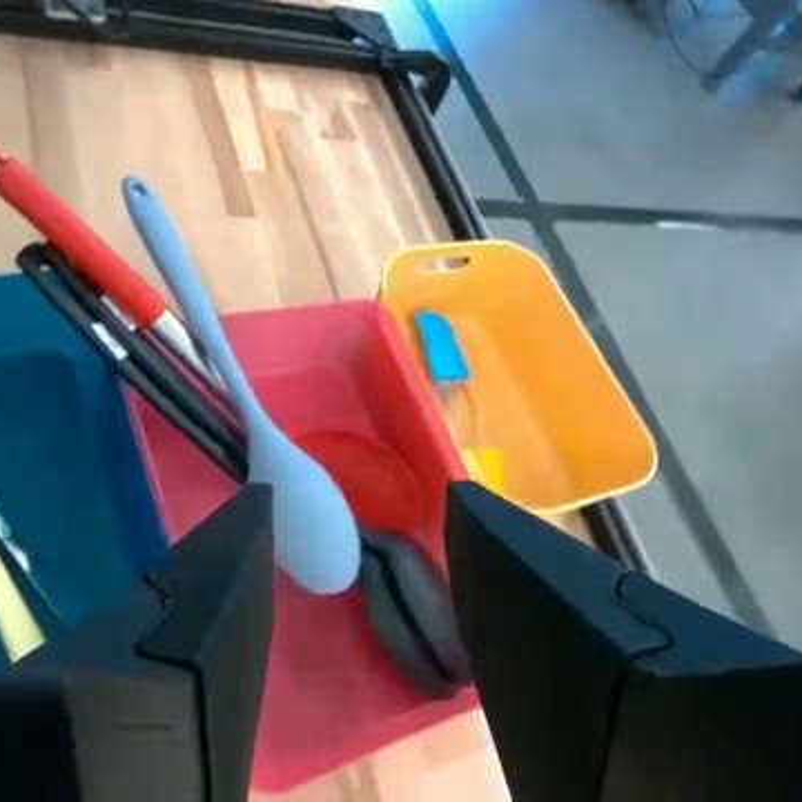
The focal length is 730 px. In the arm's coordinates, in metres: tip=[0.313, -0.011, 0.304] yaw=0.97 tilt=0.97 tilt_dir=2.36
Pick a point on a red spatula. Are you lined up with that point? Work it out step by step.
Red spatula: at (76, 246)
Spot straight below the gripper: (165, 771)
Gap right in the image ~ -0.083 m
Gap up in the image ~ 0.232 m
Image right, in the arm's axes = (cos(yaw), sin(yaw)) = (cos(0.97), sin(0.97)) = (0.565, 0.825)
Image up, in the arm's axes = (-sin(yaw), cos(yaw)) = (-0.825, 0.565)
Move = gap right * image right + gap up * image up = -0.083 * (0.565, 0.825) + 0.232 * (-0.825, 0.565) = (-0.238, 0.063) m
Goal = tip + move = (0.313, -0.011) + (-0.238, 0.063) = (0.075, 0.052) m
Distance to move = sqrt((-0.238)**2 + 0.063**2) = 0.246 m
Lined up (within 0.02 m)? 0.246 >= 0.02, so no
